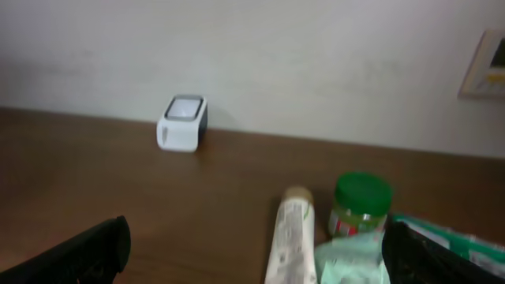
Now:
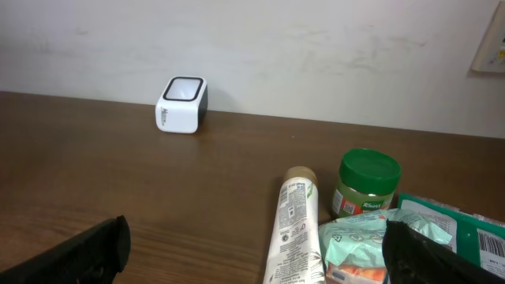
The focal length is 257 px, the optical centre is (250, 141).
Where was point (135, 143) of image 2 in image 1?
[136, 161]
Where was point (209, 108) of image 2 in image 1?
[209, 126]
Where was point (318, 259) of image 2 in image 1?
[314, 281]
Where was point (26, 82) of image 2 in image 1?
[31, 99]
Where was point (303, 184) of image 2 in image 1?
[300, 206]
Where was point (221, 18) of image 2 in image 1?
[222, 41]
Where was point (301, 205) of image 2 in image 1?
[297, 226]
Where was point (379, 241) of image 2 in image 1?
[372, 264]
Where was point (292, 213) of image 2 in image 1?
[289, 234]
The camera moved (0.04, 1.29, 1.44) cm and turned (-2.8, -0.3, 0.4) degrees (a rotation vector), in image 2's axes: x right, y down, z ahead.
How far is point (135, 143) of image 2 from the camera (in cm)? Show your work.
Match in image 1: (136, 161)
Lens distortion: small
Corrected for the turn = (136, 161) rotated by (2.8, 0.3, -0.4) degrees = (138, 149)
Disparity in y = 149 − 143 = 6 px, too small to triangulate
Depth by eye ≈ 49.8 cm
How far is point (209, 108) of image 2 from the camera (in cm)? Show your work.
Match in image 1: (209, 126)
Lens distortion: small
Corrected for the turn = (209, 126) rotated by (2.8, 0.3, -0.4) degrees = (210, 114)
Disparity in y = 114 − 108 = 6 px, too small to triangulate
Depth by eye ≈ 65.7 cm
